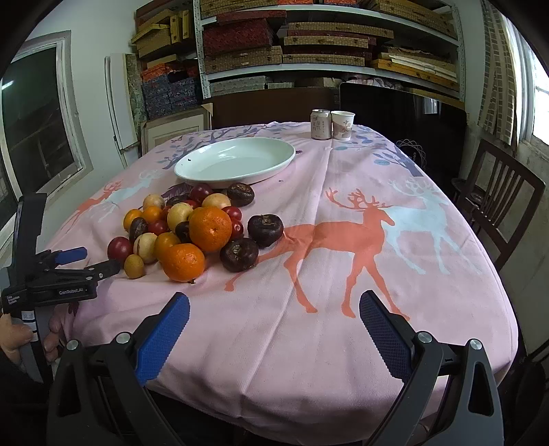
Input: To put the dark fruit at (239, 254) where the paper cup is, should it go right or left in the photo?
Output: right
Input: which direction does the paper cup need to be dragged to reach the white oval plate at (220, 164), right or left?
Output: left
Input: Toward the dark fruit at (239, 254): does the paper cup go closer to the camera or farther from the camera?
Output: closer
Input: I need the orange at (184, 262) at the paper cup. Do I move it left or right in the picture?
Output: right
